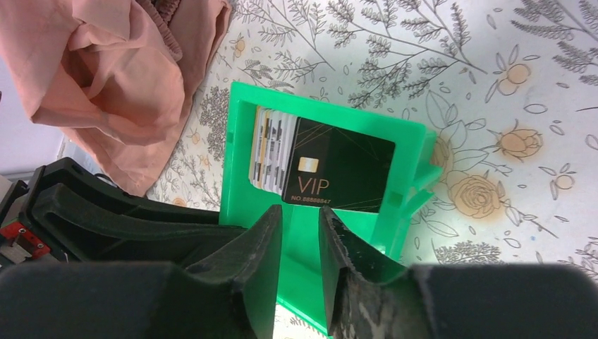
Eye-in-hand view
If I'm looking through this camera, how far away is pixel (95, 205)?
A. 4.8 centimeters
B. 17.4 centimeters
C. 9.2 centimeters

B

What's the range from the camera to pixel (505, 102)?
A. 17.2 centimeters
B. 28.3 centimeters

A

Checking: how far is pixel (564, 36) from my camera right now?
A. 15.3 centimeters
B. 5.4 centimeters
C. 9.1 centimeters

A

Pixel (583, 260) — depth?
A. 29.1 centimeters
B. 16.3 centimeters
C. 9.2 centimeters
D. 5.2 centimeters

B

